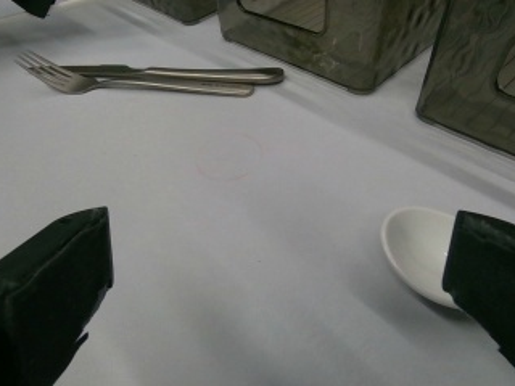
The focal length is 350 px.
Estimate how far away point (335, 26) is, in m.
0.21
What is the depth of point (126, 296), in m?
0.16
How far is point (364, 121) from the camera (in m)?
0.21
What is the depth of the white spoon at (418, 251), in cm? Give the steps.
Real size ≈ 3.6 cm
Endpoints: (416, 208), (422, 295)
Size in pixels = √((422 − 416)² + (295 − 208)²) = 87 px
Depth = focal length × real size / size in pixels = 350 × 3.6 / 87 = 14.5 cm
